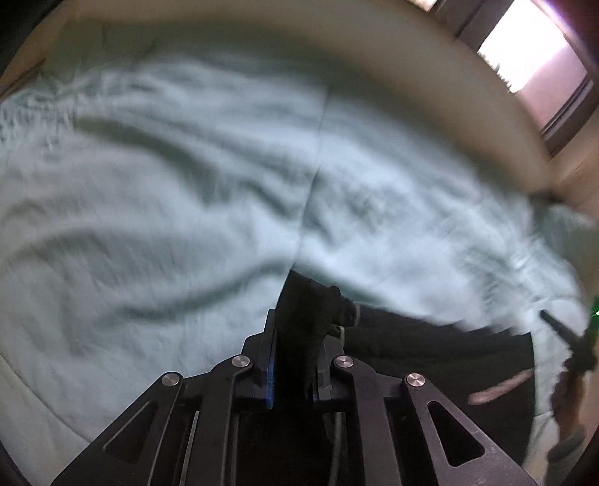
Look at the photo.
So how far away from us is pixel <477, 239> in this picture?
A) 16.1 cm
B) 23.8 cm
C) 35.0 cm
C
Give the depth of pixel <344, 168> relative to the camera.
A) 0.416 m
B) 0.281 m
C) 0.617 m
B
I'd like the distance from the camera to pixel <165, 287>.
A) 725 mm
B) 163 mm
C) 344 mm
B
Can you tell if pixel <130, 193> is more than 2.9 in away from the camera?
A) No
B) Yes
B
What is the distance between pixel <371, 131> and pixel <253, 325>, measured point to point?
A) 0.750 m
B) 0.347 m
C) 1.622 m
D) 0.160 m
B
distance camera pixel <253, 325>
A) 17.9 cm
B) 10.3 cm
A
